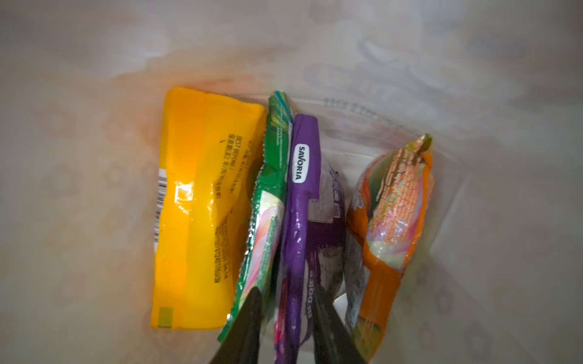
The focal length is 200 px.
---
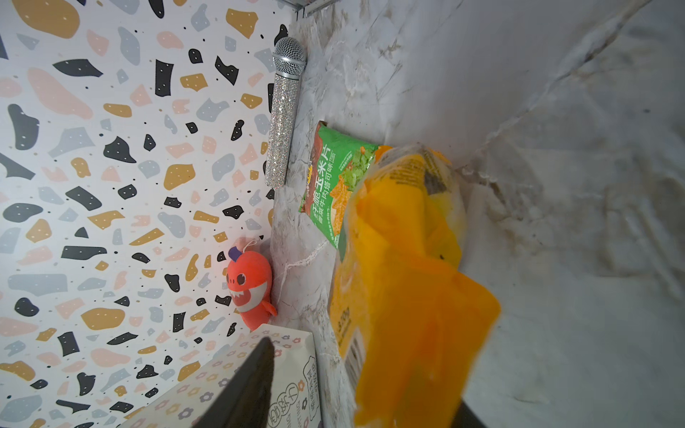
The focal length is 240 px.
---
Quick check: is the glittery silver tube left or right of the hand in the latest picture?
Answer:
left
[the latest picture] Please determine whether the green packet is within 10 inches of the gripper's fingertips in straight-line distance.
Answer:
Yes.
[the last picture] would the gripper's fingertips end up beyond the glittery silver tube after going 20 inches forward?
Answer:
Yes.
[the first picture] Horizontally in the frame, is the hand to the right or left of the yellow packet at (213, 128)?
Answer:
right
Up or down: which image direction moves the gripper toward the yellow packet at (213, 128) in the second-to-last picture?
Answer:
up
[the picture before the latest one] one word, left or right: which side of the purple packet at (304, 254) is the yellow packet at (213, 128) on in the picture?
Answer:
left
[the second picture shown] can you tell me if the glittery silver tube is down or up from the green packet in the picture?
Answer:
up
